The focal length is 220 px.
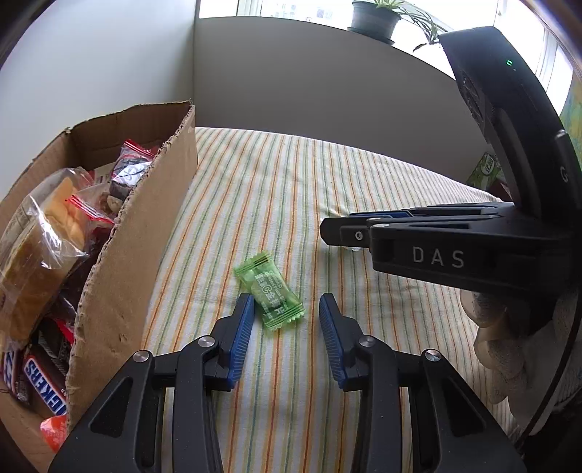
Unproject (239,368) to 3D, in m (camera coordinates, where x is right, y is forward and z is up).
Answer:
(-0.019, 0.079, -0.051)

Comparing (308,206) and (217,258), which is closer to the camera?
(217,258)

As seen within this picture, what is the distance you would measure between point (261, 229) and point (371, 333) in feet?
0.33

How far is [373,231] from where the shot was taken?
82 millimetres

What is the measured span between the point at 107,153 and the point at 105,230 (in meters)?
0.14

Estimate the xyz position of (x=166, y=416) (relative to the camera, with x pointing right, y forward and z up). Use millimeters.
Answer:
(-60, 73, -86)

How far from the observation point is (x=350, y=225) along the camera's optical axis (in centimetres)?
12.7

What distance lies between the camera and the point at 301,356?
0.351 ft

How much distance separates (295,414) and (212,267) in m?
0.10

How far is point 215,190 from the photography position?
0.18 meters

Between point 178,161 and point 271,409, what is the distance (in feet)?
0.49

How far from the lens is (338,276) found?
14.2 cm

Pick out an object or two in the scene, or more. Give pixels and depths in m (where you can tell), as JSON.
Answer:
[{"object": "potted plant", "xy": [374, 18]}, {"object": "green candy packet", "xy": [271, 291], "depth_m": 0.125}]

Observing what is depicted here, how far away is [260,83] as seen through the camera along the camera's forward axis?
51.5cm

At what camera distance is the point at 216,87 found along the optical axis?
0.52 meters

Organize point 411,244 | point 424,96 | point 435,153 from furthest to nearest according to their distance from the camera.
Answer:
point 435,153 > point 424,96 > point 411,244

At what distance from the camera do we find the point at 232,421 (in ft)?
0.26

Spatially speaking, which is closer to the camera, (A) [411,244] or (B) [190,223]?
(A) [411,244]
